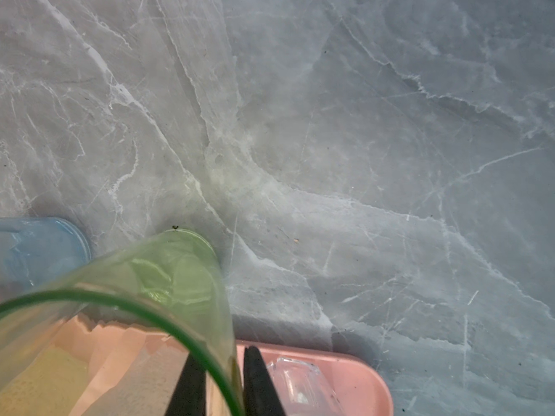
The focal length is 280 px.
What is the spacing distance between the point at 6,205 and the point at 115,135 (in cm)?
9.6

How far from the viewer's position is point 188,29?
18.6 centimetres

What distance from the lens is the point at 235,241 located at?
20.2cm

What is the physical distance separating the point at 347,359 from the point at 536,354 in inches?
5.41

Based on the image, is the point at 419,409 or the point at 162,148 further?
the point at 419,409

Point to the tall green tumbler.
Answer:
[175,269]

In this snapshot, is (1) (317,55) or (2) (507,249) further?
(2) (507,249)

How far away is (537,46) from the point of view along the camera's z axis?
220mm

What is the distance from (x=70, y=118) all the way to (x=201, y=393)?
0.645 ft

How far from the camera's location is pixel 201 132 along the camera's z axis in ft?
0.63

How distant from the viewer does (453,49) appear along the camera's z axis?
21.2 centimetres

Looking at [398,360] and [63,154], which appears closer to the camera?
[63,154]

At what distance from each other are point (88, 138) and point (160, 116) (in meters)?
0.06

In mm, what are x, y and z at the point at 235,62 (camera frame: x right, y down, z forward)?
(-30, -94, 192)

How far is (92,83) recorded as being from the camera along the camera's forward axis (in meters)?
0.18

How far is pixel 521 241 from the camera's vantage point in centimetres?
23.0

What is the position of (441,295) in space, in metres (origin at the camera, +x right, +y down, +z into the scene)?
(0.113, 0.058, 0.226)

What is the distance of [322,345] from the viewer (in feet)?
0.71
